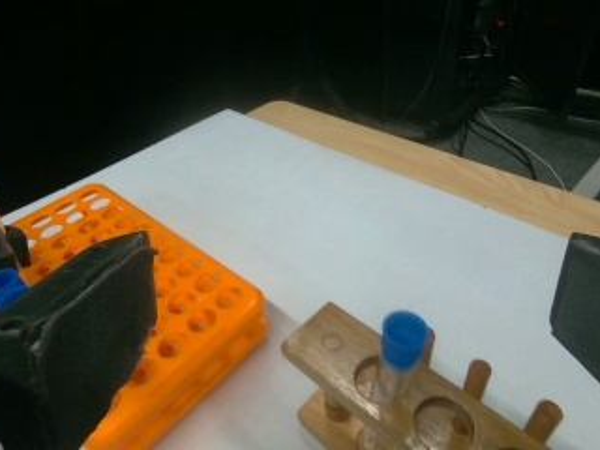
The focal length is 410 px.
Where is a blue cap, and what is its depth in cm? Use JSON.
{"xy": [405, 332], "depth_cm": 14.4}
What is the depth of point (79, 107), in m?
1.072
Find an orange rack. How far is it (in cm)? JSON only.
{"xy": [210, 329], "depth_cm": 24.6}
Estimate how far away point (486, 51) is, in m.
1.705
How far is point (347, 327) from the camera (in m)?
0.195
